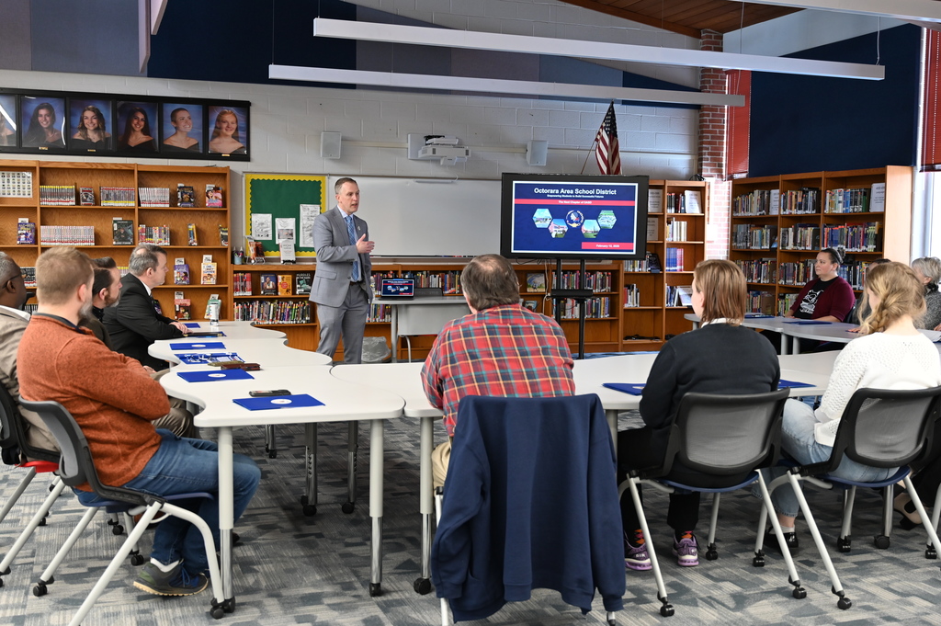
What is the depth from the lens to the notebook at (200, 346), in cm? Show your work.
Edge pixels: (169, 346), (224, 345)
Physical size parallel to the image plane ~ 31.4 cm
Size in pixels = sqrt((224 - 169)**2 + (346 - 345)**2) = 55 px
Focal length ~ 990 px
Depth = focal length * physical size / size in pixels = 990 * 31.4 / 55 = 565.2 cm
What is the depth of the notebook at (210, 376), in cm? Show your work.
Edge pixels: (180, 377), (249, 373)
Physical size parallel to the image plane ~ 31.4 cm
Size in pixels = sqrt((249 - 180)**2 + (377 - 373)**2) = 69 px
Depth = focal length * physical size / size in pixels = 990 * 31.4 / 69 = 450.5 cm
